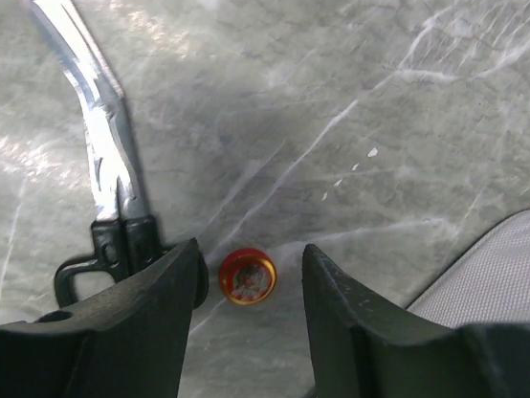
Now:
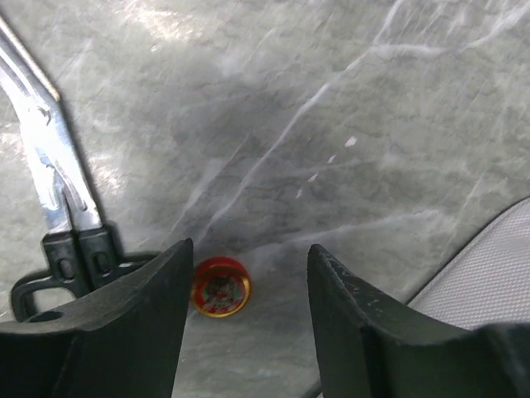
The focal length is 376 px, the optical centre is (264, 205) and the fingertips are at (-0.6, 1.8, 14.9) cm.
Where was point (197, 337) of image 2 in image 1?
[221, 326]
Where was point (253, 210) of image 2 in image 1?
[283, 209]
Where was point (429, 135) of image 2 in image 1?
[439, 151]
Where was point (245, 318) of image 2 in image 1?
[267, 309]
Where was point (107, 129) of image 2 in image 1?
[161, 127]
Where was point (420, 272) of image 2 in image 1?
[424, 274]
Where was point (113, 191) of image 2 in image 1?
[160, 184]
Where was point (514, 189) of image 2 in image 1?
[508, 204]
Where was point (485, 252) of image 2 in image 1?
[481, 258]
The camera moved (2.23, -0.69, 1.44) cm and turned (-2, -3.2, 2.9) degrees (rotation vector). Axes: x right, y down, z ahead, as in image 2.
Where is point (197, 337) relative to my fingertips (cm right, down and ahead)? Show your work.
In image 1: (221, 326)
Lens distortion: small
Without the rotation = (221, 326) rotated by (2, 3.2, -2.9) degrees = (248, 313)
Shift in x = 248 − 197 = 51 px
Pixels from centre = 248 − 264 = -16 px
Depth = (focal length × move right − pixels from centre × move ahead) ÷ shift = (376 × 2.23 − (-16) × 1.44) ÷ 51 = (838.48 − (-23.04)) ÷ 51 = 861.52 ÷ 51 = 16.9 cm
Right of the camera = (x − centre x) × depth ÷ focal length = (197 − 264) × 16.9 ÷ 376 = -3.0 cm
Down from the camera = (y − centre y) × depth ÷ focal length = (337 − 205) × 16.9 ÷ 376 = 5.9 cm
Offset = (right, down, depth) − fingertips = (-3.0, 5.9, 16.9) − (-0.6, 1.8, 14.9) = (-2.4, 4.1, 2.0) cm
Between the fingers? no
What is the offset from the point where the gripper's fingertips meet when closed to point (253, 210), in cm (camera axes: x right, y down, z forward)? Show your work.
In image 1: (283, 209)
Lens distortion: small
Without the rotation = (283, 209) rotated by (2, 3.2, -2.9) degrees = (304, 194)
Shift in x = 304 − 253 = 51 px
Pixels from centre = 304 − 264 = 40 px
Depth = (focal length × move right − pixels from centre × move ahead) ÷ shift = (376 × 2.23 − 40 × 1.44) ÷ 51 = (838.48 − 57.6) ÷ 51 = 780.88 ÷ 51 = 15.3 cm
Right of the camera = (x − centre x) × depth ÷ focal length = (253 − 264) × 15.3 ÷ 376 = -0.4 cm
Down from the camera = (y − centre y) × depth ÷ focal length = (210 − 205) × 15.3 ÷ 376 = 0.2 cm
Offset = (right, down, depth) − fingertips = (-0.4, 0.2, 15.3) − (-0.6, 1.8, 14.9) = (0.2, -1.6, 0.4) cm
Between the fingers? maybe
